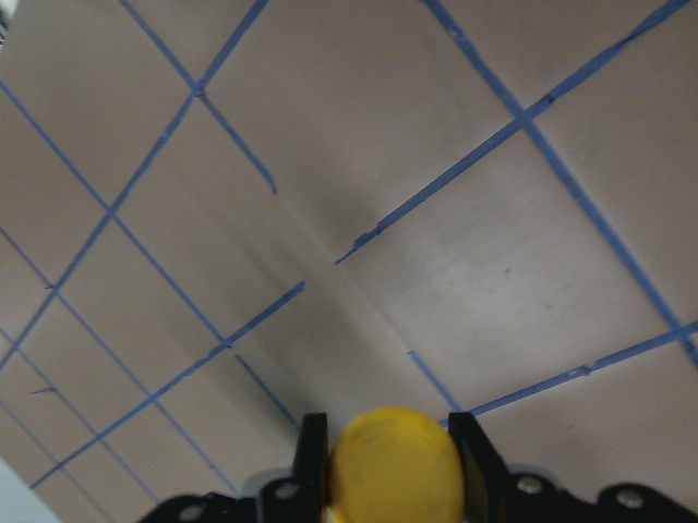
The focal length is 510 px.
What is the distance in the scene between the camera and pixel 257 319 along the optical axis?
661mm

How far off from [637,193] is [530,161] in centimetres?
8.9

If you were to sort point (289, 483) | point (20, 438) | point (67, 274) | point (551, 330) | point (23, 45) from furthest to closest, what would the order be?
point (20, 438)
point (67, 274)
point (23, 45)
point (551, 330)
point (289, 483)

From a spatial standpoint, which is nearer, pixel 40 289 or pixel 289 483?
pixel 289 483

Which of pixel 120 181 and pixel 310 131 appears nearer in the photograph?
pixel 310 131

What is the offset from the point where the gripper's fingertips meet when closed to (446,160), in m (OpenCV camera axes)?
(0.077, -0.153, 0.307)

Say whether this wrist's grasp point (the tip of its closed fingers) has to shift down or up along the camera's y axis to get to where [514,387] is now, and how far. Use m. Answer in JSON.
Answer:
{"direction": "down", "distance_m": 0.077}

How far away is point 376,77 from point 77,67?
371 mm

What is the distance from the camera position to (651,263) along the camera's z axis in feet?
1.43

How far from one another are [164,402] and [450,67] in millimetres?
691

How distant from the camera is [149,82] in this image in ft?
1.83

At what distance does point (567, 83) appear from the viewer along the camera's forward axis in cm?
40.1

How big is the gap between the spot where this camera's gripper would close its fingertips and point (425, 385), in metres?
0.45

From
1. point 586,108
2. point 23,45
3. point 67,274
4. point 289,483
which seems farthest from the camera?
point 67,274

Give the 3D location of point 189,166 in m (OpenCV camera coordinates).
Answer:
(-0.188, -0.114, 0.592)

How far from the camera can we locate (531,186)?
0.45 m

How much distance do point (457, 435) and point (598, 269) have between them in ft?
1.21

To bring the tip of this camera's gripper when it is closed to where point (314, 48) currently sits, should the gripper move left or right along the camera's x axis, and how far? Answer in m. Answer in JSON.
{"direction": "left", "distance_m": 0.045}

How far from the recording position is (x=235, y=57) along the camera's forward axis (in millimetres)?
505

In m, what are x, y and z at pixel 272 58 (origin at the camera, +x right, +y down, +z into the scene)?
(-0.076, -0.199, 0.491)

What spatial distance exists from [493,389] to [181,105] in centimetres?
46.6

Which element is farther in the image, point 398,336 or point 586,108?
point 398,336

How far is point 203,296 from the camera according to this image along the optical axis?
68.4 cm

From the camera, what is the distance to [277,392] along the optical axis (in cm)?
71.1

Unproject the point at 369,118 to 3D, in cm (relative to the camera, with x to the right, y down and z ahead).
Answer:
(1.8, -13.8, 47.9)

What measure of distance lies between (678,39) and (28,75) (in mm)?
691

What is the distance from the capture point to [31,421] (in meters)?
1.07
